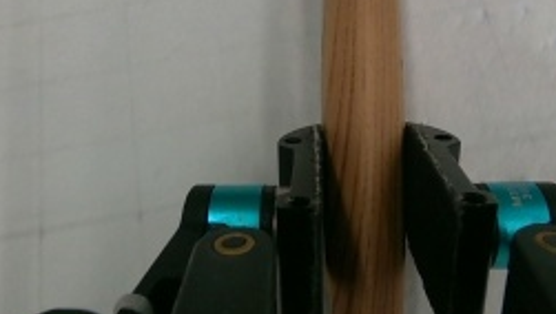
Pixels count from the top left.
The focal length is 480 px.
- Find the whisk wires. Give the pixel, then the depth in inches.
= can't see any whisk wires
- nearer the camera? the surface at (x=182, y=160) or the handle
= handle
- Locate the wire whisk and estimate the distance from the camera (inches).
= not found
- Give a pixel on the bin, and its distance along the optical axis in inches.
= not in view
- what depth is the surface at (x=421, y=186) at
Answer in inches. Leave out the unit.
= 3.2
